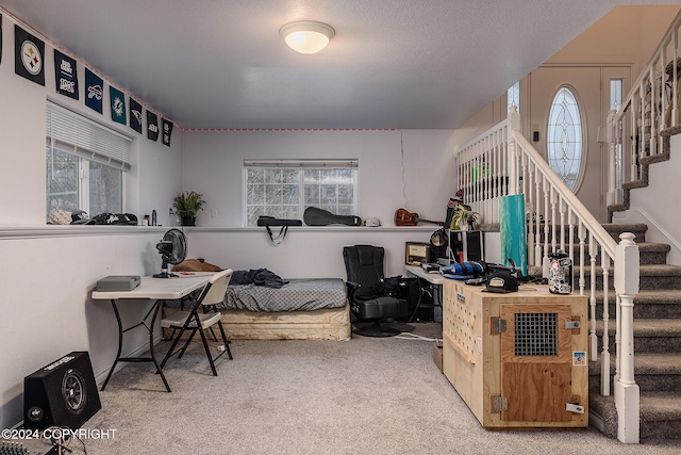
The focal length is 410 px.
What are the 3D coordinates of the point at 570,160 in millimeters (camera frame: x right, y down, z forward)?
(3027, -881, 5355)

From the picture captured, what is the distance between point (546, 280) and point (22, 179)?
3.56 m

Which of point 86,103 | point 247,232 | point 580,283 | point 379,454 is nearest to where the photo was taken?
point 379,454

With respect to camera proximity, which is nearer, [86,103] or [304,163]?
[86,103]

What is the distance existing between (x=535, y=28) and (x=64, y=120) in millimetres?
3422

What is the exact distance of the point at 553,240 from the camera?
116 inches

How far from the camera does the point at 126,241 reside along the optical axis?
11.7ft

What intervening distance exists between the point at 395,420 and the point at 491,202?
2.49 meters

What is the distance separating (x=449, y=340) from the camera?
3029 mm

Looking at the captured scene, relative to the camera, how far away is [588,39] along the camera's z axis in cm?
538

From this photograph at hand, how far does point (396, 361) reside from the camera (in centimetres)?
358

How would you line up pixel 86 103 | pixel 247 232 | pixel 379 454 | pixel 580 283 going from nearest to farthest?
pixel 379 454 < pixel 580 283 < pixel 86 103 < pixel 247 232

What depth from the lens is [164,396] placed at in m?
2.85

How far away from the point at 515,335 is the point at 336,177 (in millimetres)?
3566

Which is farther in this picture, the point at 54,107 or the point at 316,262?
the point at 316,262

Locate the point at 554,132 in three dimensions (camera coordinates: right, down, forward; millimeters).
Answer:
(2829, -1250, 5379)

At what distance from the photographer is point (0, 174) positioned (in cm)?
235

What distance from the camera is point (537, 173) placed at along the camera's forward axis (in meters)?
3.16

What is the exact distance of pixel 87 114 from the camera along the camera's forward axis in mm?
3266

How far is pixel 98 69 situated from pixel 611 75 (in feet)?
19.5

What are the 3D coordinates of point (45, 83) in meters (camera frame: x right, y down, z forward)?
(-1.98, -0.96, 2.73)

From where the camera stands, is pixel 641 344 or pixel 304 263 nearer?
pixel 641 344

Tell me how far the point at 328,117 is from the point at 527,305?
326 centimetres
